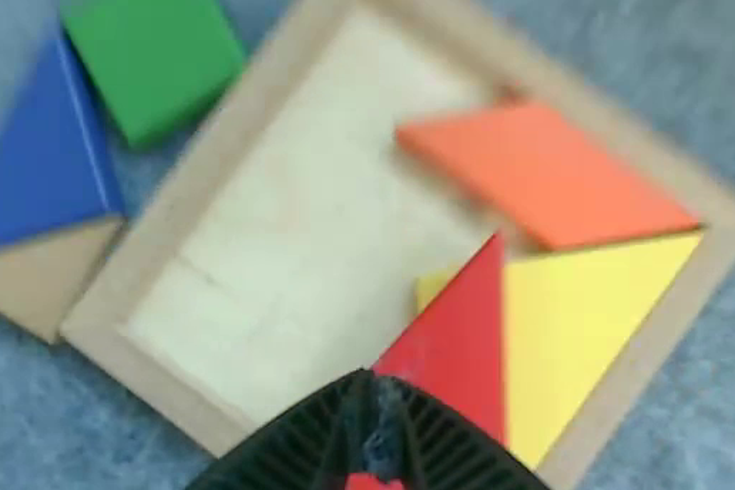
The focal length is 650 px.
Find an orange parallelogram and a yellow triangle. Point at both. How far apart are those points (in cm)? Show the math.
Orange parallelogram: at (544, 167), depth ≈ 18.1 cm
Yellow triangle: at (586, 311), depth ≈ 17.5 cm
Gap across the image ≈ 4.1 cm
Depth gap = 18.1 − 17.5 = 0.6 cm
Distance = √(gap across the image² + depth gap²) = √(4.1² + 0.6²) = 4.1 cm
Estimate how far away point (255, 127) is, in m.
0.187
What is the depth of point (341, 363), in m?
0.176
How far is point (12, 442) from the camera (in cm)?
17.7
